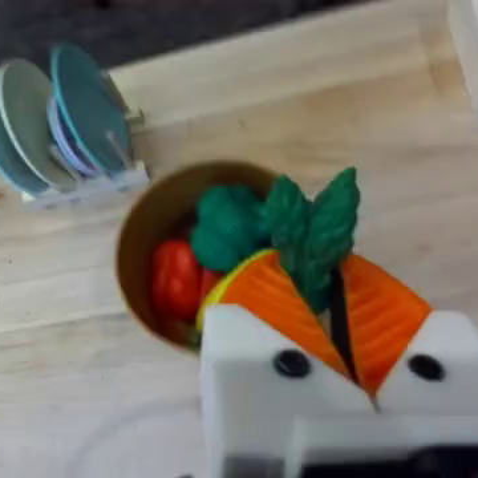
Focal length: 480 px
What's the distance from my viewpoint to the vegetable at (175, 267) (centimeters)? ~35.8 centimeters
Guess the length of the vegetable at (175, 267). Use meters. ~0.059 meters
